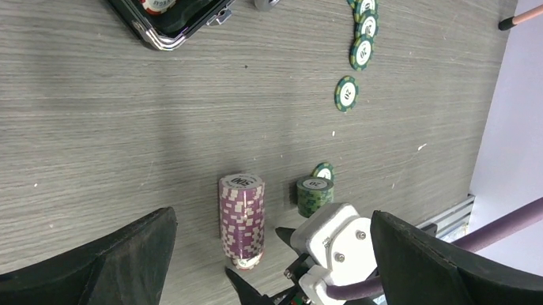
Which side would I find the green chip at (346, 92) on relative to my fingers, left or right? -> It's right for the green chip at (346, 92).
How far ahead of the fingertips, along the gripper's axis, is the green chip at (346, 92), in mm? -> 237 mm from the fingertips.
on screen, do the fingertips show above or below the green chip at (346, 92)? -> The fingertips appear below the green chip at (346, 92) in the camera image.
